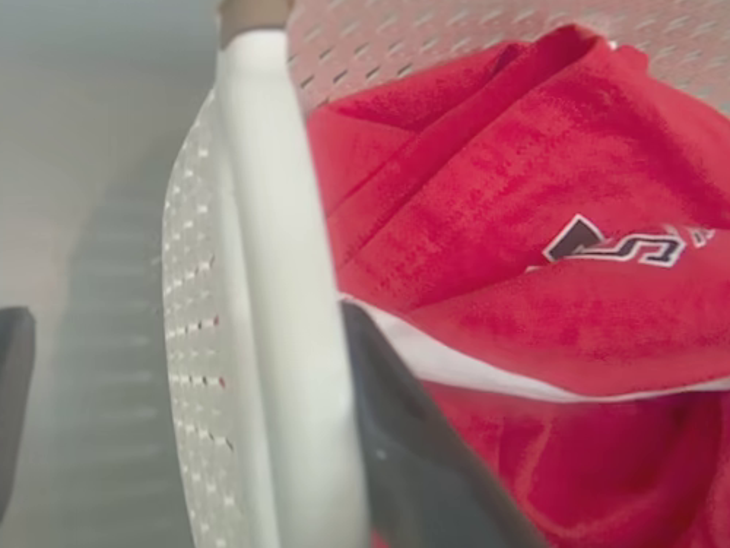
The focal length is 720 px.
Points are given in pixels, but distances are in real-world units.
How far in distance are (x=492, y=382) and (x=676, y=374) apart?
40 mm

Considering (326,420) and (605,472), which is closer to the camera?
(326,420)

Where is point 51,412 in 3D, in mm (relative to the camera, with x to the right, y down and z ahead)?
(-106, 48, 232)

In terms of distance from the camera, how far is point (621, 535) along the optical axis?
196 mm

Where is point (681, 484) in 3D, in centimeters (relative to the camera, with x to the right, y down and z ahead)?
(7.4, 5.1, 19.4)

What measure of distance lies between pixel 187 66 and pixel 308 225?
0.204m

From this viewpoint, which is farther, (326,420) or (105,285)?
(105,285)

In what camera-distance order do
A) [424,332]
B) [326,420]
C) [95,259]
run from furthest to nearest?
1. [95,259]
2. [424,332]
3. [326,420]

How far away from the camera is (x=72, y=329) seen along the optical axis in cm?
23.8

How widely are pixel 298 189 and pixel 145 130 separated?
189 millimetres

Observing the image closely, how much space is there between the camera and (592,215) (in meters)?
0.219

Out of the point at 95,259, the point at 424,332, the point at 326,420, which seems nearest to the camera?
the point at 326,420

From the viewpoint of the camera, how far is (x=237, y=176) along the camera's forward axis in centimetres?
8.9

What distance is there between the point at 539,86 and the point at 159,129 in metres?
0.131

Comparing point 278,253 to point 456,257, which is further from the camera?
point 456,257

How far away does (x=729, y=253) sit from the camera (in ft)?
0.668

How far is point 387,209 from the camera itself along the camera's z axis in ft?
0.687

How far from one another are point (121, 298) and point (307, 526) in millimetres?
186

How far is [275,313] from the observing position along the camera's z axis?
8.5 centimetres

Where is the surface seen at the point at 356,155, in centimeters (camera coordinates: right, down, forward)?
(-0.3, -3.5, 22.0)

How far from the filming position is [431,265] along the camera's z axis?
0.207 metres

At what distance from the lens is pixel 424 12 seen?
0.676 ft

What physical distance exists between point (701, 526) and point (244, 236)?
14.6cm
